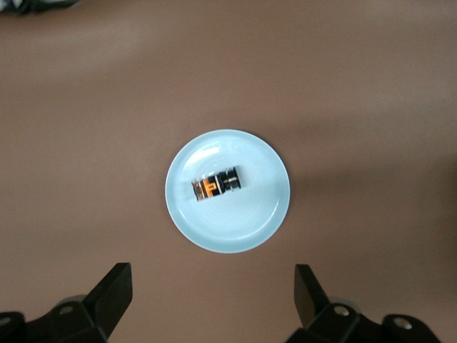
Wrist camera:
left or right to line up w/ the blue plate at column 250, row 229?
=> right
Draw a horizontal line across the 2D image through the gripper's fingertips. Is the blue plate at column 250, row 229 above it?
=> yes
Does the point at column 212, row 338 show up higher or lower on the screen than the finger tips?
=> lower
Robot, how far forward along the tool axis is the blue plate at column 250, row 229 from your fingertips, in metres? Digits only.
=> 0.262
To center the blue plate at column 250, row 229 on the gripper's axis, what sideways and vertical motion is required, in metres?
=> 0.040 to the right, 0.045 down
